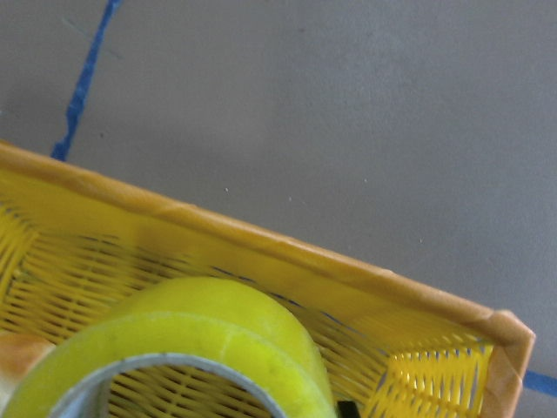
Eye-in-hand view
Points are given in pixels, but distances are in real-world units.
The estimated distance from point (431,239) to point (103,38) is 23.3 cm.
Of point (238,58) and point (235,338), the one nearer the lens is point (235,338).
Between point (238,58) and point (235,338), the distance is 18.5 cm.
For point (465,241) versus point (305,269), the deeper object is point (465,241).
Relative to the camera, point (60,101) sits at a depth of 24.7 cm.
